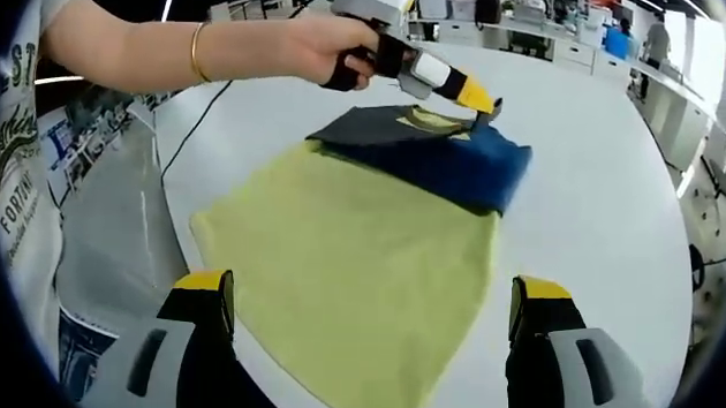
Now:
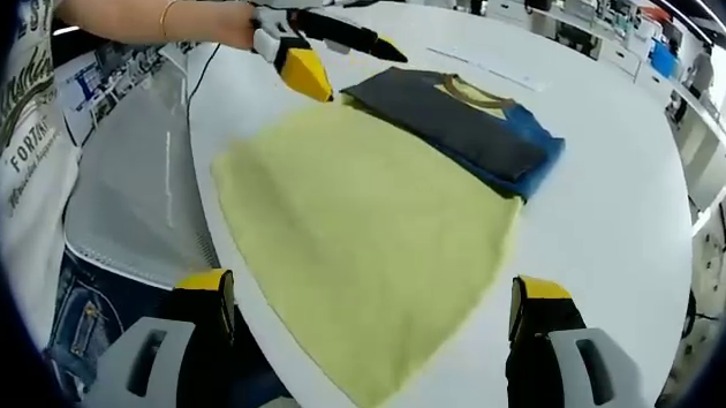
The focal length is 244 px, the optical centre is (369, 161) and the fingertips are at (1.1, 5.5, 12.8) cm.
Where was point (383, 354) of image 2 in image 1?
[391, 385]
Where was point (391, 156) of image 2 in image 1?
[363, 194]
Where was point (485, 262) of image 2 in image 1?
[472, 283]
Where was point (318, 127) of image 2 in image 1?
[290, 176]
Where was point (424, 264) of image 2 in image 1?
[412, 295]
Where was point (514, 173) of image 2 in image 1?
[486, 190]
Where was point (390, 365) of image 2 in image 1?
[400, 394]
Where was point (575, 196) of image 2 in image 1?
[550, 199]
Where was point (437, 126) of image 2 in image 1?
[404, 158]
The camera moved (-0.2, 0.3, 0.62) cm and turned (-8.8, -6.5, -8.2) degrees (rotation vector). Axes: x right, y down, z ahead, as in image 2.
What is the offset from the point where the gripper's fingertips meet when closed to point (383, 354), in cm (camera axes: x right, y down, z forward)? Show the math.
In image 1: (391, 385)
Lens distortion: too large to triangulate
Depth ≈ 14.2 cm
Right of the camera ≈ 1.1 cm
Down from the camera ≈ 14.5 cm
Offset = (right, down, depth) - fingertips = (1.1, 14.5, 14.2) - (1.1, 5.5, 12.8) = (0.0, 9.0, 1.4) cm
Between the fingers? no
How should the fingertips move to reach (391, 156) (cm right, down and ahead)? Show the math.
In image 1: (363, 194)
Lens distortion: small
Without the rotation = (363, 194) rotated by (8.8, 6.5, 8.2) degrees = (389, 157)
Shift in x = 389 - 391 = -2 px, too small to triangulate
Depth ≈ 29.2 cm
Right of the camera = (x - centre x) × depth / focal length = (391 - 369) × 29.2 / 244 = 2.6 cm
Down from the camera = (y - centre y) × depth / focal length = (156 - 161) × 29.2 / 244 = -0.6 cm
Offset = (right, down, depth) - fingertips = (2.6, -0.6, 29.2) - (1.1, 5.5, 12.8) = (1.5, -6.1, 16.4) cm
Between the fingers? no
